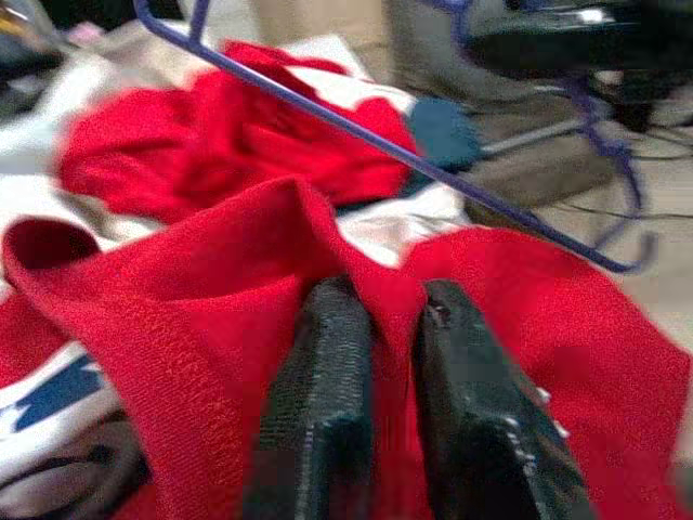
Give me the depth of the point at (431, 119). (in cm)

The point at (431, 119) sits about 37.0 centimetres away.

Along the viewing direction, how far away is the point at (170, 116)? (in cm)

Roughly 35.3 centimetres.

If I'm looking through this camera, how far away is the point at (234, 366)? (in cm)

About 8.4 centimetres from the camera.

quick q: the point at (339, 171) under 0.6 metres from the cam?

yes

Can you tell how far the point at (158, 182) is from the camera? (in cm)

31.2 centimetres or so.

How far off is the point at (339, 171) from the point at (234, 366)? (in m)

About 0.247 metres.

